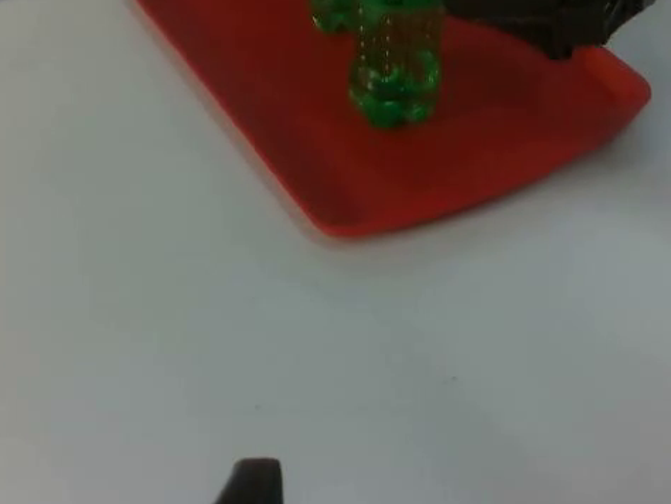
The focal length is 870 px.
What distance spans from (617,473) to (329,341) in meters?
0.16

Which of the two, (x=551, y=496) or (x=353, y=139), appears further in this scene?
(x=353, y=139)

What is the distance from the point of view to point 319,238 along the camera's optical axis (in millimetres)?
530

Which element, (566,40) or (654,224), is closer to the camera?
(566,40)

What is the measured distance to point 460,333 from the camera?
0.48 metres

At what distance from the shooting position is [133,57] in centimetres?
65.3

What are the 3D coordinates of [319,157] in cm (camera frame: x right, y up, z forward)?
(-1.1, 6.2, 57.1)

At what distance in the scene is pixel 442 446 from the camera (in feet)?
1.43

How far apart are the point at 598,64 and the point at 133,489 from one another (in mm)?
426

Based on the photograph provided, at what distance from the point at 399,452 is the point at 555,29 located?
234mm

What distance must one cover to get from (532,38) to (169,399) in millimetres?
279

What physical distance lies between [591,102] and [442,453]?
29.1 centimetres

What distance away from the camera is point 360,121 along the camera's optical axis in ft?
1.95

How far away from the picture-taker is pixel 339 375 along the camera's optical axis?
464 mm

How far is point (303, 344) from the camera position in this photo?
47.8cm

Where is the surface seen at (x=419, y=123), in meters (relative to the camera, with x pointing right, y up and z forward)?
(0.057, 0.086, 0.592)

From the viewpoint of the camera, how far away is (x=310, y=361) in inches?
18.51

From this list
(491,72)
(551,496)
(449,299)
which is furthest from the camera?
(491,72)

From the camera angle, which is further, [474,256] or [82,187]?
[82,187]

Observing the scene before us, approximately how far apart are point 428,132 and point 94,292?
24.3 cm

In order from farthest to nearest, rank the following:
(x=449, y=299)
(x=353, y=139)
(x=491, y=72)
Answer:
(x=491, y=72) → (x=353, y=139) → (x=449, y=299)

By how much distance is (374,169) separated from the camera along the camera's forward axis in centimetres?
56.4

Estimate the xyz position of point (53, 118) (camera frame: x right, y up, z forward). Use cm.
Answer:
(-19.8, 9.4, 60.8)
